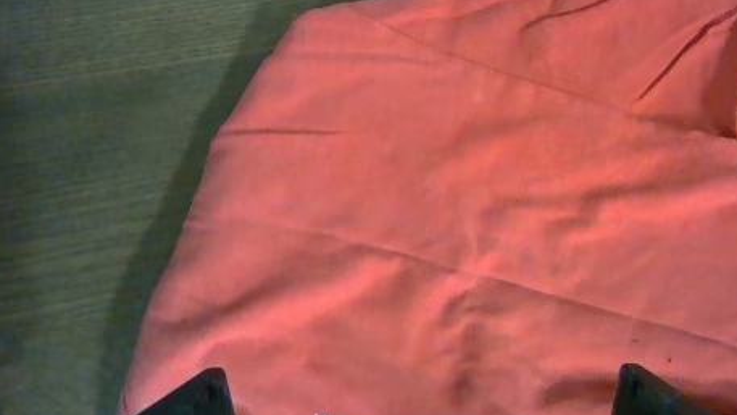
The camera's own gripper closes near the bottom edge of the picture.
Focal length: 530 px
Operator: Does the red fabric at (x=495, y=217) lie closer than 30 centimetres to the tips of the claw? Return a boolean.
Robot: true
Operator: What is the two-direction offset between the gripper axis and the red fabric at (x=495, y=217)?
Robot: 3.3 centimetres to the right, 4.0 centimetres down
